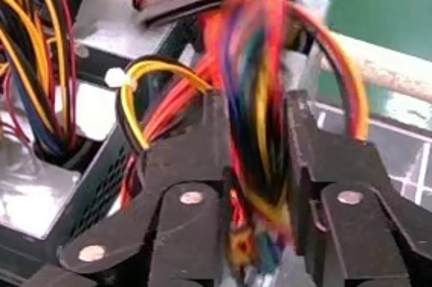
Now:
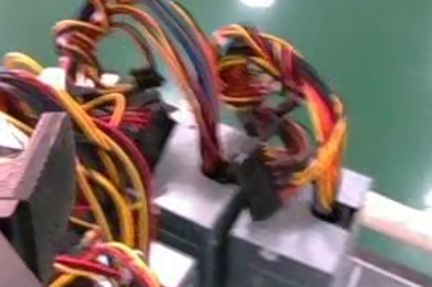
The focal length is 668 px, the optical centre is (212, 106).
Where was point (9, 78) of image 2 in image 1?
out of view
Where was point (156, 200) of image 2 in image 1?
[83, 40]
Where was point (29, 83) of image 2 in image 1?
out of view
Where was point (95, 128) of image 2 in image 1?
out of view
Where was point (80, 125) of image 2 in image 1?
out of view
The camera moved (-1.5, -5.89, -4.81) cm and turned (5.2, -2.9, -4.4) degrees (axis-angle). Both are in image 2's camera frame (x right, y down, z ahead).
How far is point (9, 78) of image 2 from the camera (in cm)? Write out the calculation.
Match in image 1: out of view, so can't triangulate
Depth ≈ 32.6 cm
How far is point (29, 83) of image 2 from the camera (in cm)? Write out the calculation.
Match in image 1: out of view, so can't triangulate
Depth ≈ 32.0 cm
